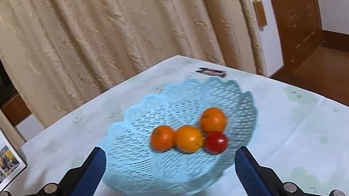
[request] What distance is the red fruit at [215, 142] from the camera at? No need to be exact. Answer in a sentence.
[reply] As far as I can tell, the red fruit at [215, 142] is 219 millimetres from the camera.
[request] What would you say the width of the red fruit at [215, 142] is? No need to be exact. Answer in a sentence.
[reply] For the red fruit at [215, 142], the width is 29 millimetres.
[request] What's the depth of the basket at [139, 169] in this frame? No need to be exact. Answer in a sentence.
[reply] The distance between the camera and the basket at [139, 169] comes out to 249 millimetres.
[request] how far between the red fruit at [215, 142] and the basket at [139, 169]
No need to be exact. Answer in a sentence.
[reply] A straight line from the red fruit at [215, 142] to the basket at [139, 169] would be 111 millimetres long.
